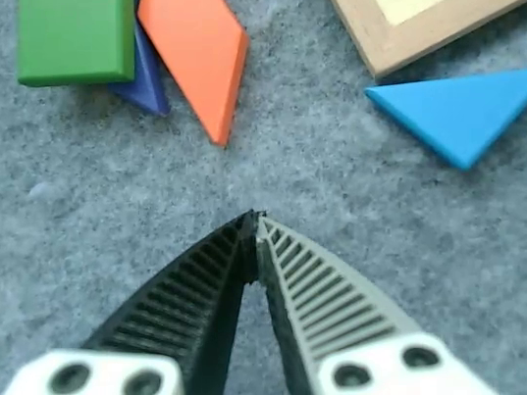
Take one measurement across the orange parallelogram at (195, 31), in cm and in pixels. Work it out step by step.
Actual size ~ 2.5 cm
Opposite edges: (159, 55), (230, 10)
Apparent size = sqrt((230 - 159)**2 + (55 - 10)**2) = 84 px
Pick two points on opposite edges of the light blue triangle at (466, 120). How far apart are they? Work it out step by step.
Actual size ~ 2.3 cm
Opposite edges: (461, 76), (472, 165)
Apparent size = sqrt((472 - 461)**2 + (165 - 76)**2) = 90 px
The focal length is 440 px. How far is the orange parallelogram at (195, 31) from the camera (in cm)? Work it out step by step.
Depth = focal length * actual size / apparent size = 440 * 2.5 / 84 = 13.1 cm
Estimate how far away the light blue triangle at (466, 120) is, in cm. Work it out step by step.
Depth = focal length * actual size / apparent size = 440 * 2.3 / 90 = 11.2 cm
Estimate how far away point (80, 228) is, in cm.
14.2
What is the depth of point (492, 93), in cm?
11.1
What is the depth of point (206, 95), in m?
0.127
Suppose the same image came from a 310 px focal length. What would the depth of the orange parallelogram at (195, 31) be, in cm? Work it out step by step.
Depth = focal length * actual size / apparent size = 310 * 2.5 / 84 = 9.2 cm
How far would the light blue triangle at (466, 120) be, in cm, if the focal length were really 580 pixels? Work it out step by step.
Depth = focal length * actual size / apparent size = 580 * 2.3 / 90 = 14.8 cm
